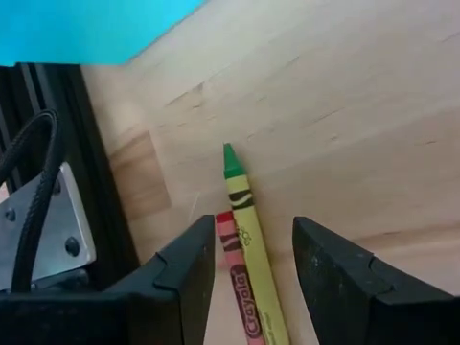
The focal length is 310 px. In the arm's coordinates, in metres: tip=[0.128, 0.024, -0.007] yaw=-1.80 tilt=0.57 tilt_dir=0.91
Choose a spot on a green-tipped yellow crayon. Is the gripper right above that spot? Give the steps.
Green-tipped yellow crayon: pixel (239, 200)
Going straight down, the gripper lands at: (267, 222)
Gap right in the picture ~ -0.010 m
Gap up in the picture ~ 0.008 m
Picture right, in the arm's axes = (cos(yaw), sin(yaw)) = (cos(-1.80), sin(-1.80)) = (-0.227, -0.974)
Picture up, in the arm's axes = (-sin(yaw), cos(yaw)) = (0.974, -0.227)
Move = gap right * picture right + gap up * picture up = -0.010 * (-0.227, -0.974) + 0.008 * (0.974, -0.227) = (0.010, 0.008) m
Target = tip + move = (0.128, 0.024) + (0.010, 0.008) = (0.138, 0.032) m
Length of the move = sqrt(0.010**2 + 0.008**2) = 0.013 m
Lined up (within 0.02 m)? 0.013 < 0.02, so yes
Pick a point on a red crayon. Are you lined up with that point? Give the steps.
Red crayon: pixel (226, 238)
Going straight down, the gripper lands at: (267, 222)
Gap right in the picture ~ -0.015 m
Gap up in the picture ~ -0.008 m
Picture right, in the arm's axes = (cos(yaw), sin(yaw)) = (cos(-1.80), sin(-1.80)) = (-0.227, -0.974)
Picture up, in the arm's axes = (-sin(yaw), cos(yaw)) = (0.974, -0.227)
Move = gap right * picture right + gap up * picture up = -0.015 * (-0.227, -0.974) + (-0.008) * (0.974, -0.227) = (-0.004, 0.016) m
Target = tip + move = (0.128, 0.024) + (-0.004, 0.016) = (0.124, 0.040) m
Length of the move = sqrt((-0.004)**2 + 0.016**2) = 0.016 m
Lined up (within 0.02 m)? 0.016 < 0.02, so yes
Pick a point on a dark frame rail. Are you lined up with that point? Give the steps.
Dark frame rail: pixel (100, 220)
Going straight down, the gripper lands at: (267, 222)
Gap right in the picture ~ -0.081 m
Gap up in the picture ~ -0.008 m
Picture right, in the arm's axes = (cos(yaw), sin(yaw)) = (cos(-1.80), sin(-1.80)) = (-0.227, -0.974)
Picture up, in the arm's axes = (-sin(yaw), cos(yaw)) = (0.974, -0.227)
Move = gap right * picture right + gap up * picture up = -0.081 * (-0.227, -0.974) + (-0.008) * (0.974, -0.227) = (0.011, 0.081) m
Target = tip + move = (0.128, 0.024) + (0.011, 0.081) = (0.139, 0.105) m
Length of the move = sqrt(0.011**2 + 0.081**2) = 0.082 m
Lined up (within 0.02 m)? 0.082 >= 0.02, so no
